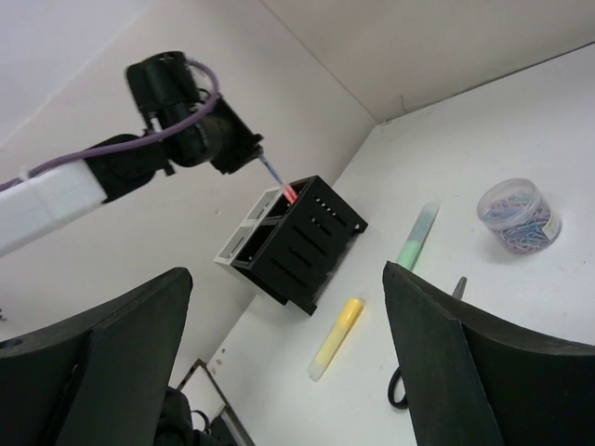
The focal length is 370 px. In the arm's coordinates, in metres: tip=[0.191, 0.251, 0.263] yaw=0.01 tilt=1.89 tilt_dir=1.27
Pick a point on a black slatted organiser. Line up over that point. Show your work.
Black slatted organiser: pixel (308, 246)
Going straight down, the gripper lands: below the picture
Error right in the picture ≈ -0.123 m
Error up in the picture ≈ 0.386 m
Picture right, in the arm's axes = (cos(yaw), sin(yaw)) = (cos(0.01), sin(0.01)) = (1.000, 0.010)
Picture up, in the arm's axes = (-sin(yaw), cos(yaw)) = (-0.010, 1.000)
Move = error right · picture right + error up · picture up = -0.123 · (1.000, 0.010) + 0.386 · (-0.010, 1.000) = (-0.127, 0.385) m
New position = tip + move = (0.191, 0.251) + (-0.127, 0.385) = (0.064, 0.636) m
Length of the move = √((-0.127)² + 0.385²) = 0.405 m
Lined up already (within 0.02 m)? 0.405 ≥ 0.02, so no
